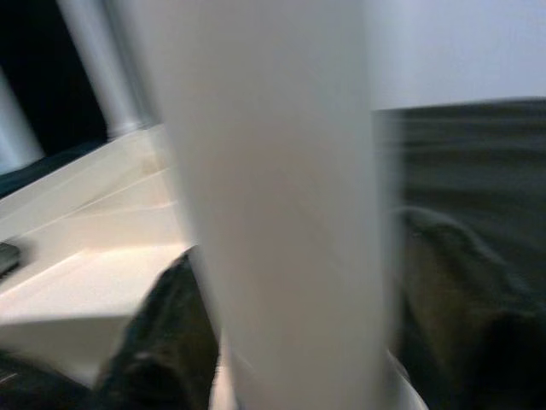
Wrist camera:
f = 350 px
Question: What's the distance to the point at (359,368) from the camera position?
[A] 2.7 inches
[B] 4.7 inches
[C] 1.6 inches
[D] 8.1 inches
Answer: [A] 2.7 inches

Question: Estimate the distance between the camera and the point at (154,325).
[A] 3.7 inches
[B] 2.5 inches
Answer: [B] 2.5 inches

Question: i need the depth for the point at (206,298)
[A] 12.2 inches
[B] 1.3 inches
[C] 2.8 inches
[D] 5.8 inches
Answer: [C] 2.8 inches

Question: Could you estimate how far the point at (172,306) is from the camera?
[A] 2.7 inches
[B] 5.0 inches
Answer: [A] 2.7 inches

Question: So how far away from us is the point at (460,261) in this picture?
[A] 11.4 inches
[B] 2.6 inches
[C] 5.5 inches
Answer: [B] 2.6 inches

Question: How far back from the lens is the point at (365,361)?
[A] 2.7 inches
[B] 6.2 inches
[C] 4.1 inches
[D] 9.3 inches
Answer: [A] 2.7 inches

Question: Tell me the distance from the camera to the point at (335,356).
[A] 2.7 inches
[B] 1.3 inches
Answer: [A] 2.7 inches

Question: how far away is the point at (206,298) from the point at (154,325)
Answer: 0.4 inches

